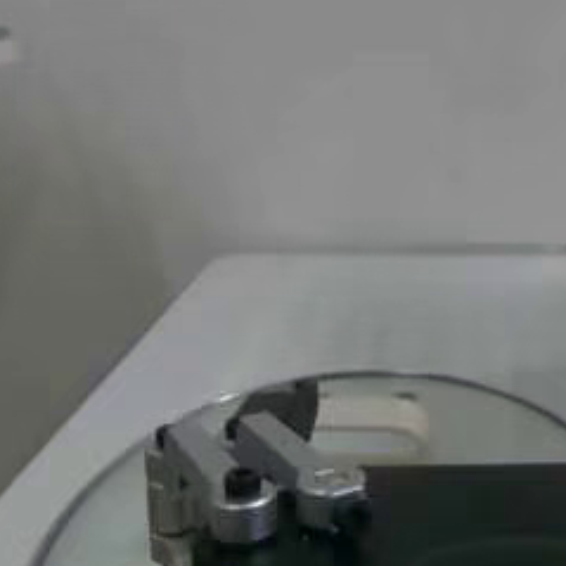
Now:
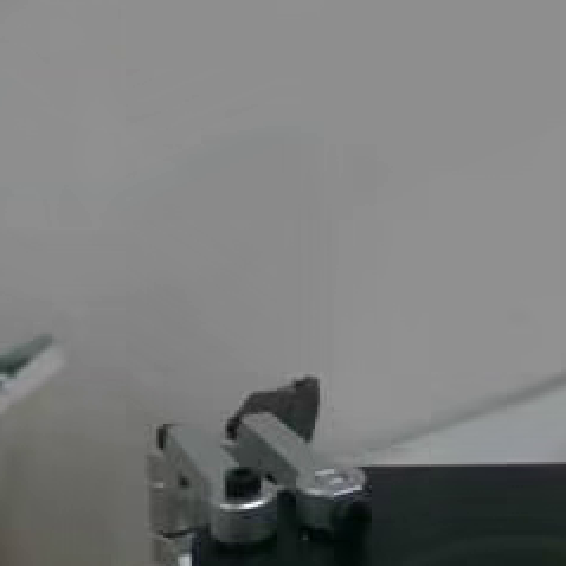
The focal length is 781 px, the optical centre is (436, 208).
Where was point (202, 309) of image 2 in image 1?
[163, 61]
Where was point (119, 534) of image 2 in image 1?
[18, 242]
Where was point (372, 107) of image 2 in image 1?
out of view
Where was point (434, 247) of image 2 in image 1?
[402, 85]
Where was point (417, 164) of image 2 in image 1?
[415, 0]
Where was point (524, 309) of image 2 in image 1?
[462, 172]
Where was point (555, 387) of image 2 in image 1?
[463, 252]
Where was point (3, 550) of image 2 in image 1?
out of view
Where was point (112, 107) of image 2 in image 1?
out of view
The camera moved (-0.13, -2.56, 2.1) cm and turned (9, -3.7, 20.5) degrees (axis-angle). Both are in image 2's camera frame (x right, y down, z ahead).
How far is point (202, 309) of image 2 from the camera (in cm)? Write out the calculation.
Match in image 1: (163, 61)
Lens distortion: small
With the camera's turn undone = (163, 61) rotated by (-9, 3.7, -20.5) degrees = (208, 277)
Parallax in y = 277 − 309 = -32 px
Pixels from centre = 277 − 208 = 69 px
Depth = (focal length × move down − pixels from centre × move ahead) / parallax = (781 × (-2.56) − 69 × 2.1) / (-32) = (-1999.36 − 144.9) / (-32) = -2144.26 / (-32) = 67.0 cm
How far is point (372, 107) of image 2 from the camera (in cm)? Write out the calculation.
Match in image 1: out of view, so can't triangulate
Depth by eye ≈ 64.2 cm
